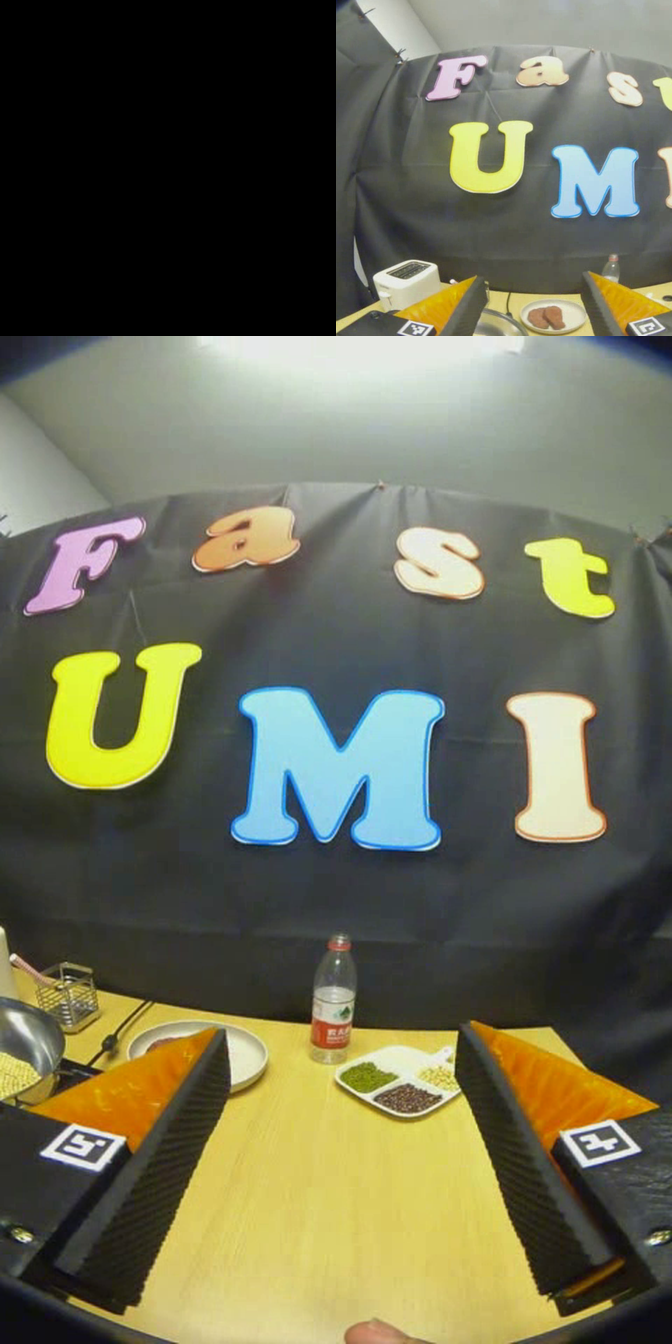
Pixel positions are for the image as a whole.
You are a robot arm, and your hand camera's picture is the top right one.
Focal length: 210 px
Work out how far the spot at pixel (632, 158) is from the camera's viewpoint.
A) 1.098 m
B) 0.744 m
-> B
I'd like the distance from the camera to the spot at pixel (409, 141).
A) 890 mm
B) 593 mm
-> A
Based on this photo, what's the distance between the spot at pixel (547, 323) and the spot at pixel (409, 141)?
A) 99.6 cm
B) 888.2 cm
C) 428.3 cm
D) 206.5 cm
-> A
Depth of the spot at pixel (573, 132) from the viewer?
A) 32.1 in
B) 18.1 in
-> A
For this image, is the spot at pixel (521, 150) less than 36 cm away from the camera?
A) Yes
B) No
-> B
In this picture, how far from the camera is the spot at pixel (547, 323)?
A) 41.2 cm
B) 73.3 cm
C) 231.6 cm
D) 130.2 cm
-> A
